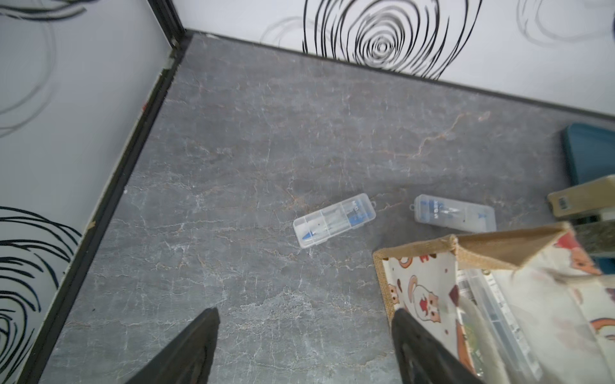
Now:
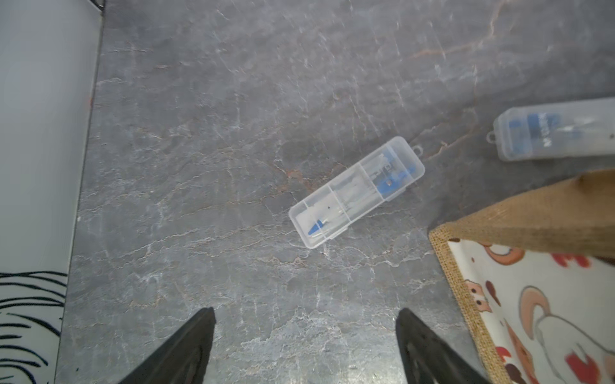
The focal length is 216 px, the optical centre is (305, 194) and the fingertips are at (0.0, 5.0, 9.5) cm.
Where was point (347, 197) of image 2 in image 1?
[330, 220]
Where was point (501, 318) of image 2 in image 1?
[401, 300]
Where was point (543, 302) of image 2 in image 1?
[416, 281]
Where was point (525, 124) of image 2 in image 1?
[428, 204]
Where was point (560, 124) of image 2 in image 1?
[442, 208]
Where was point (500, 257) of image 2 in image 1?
[404, 264]
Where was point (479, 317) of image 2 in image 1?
[393, 307]
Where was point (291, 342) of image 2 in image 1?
[277, 309]
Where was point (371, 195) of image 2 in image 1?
[344, 223]
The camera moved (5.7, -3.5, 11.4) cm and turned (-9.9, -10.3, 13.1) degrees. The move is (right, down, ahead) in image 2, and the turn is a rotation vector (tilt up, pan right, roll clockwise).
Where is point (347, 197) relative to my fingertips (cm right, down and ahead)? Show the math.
Match in image 1: (330, 220)
Lens distortion: small
Corrected for the turn = (330, 220) rotated by (9.9, 10.3, -13.1) degrees = (371, 172)
Shift in y = 172 - 197 = -25 px
Pixels from centre = 172 - 194 = -22 px
Depth = (focal length · move down - pixels from centre · move ahead) / shift = (216 · (-3.5) - (-22) · 11.4) / (-25) = (-756 - (-250.8)) / (-25) = -505.2 / (-25) = 20.2 cm
Right of the camera = (x - centre x) · depth / focal length = (347 - 305) · 20.2 / 216 = 3.9 cm
Down from the camera = (y - centre y) · depth / focal length = (197 - 194) · 20.2 / 216 = 0.3 cm
From the fingertips = (right, down, depth) - fingertips = (3.9, 0.3, 20.2) - (0.0, 5.0, 9.5) = (3.9, -4.7, 10.7) cm
If I closed now, would that point be between the fingertips? no
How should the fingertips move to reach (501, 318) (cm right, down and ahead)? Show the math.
Match in image 1: (401, 300)
Lens distortion: small
Corrected for the turn = (401, 300) rotated by (9.9, 10.3, -13.1) degrees = (463, 237)
Shift in y = 237 - 318 = -81 px
Pixels from centre = 237 - 194 = 43 px
Depth = (focal length · move down - pixels from centre · move ahead) / shift = (216 · (-3.5) - 43 · 11.4) / (-81) = (-756 - 490.2) / (-81) = -1246.2 / (-81) = 15.4 cm
Right of the camera ≈ 14.0 cm
Down from the camera ≈ 8.3 cm
From the fingertips = (right, down, depth) - fingertips = (14.0, 8.3, 15.4) - (0.0, 5.0, 9.5) = (14.0, 3.3, 5.9) cm
If I closed now, would that point be between the fingertips? no
